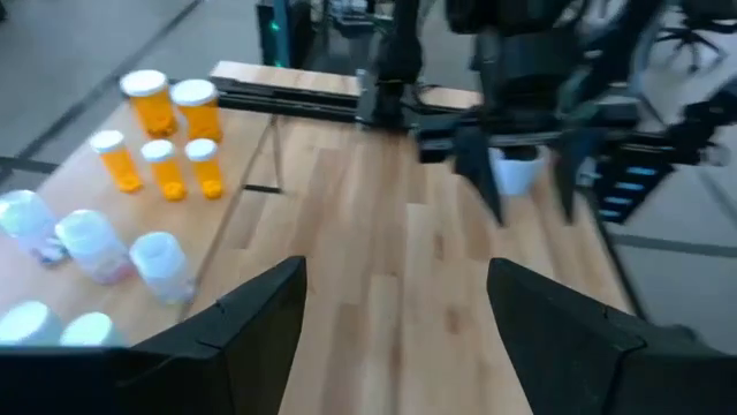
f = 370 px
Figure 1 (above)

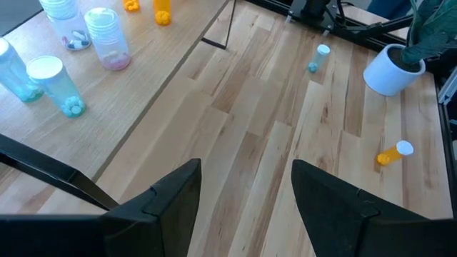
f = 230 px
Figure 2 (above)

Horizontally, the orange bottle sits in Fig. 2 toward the right.
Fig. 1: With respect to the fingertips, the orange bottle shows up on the left side of the frame.
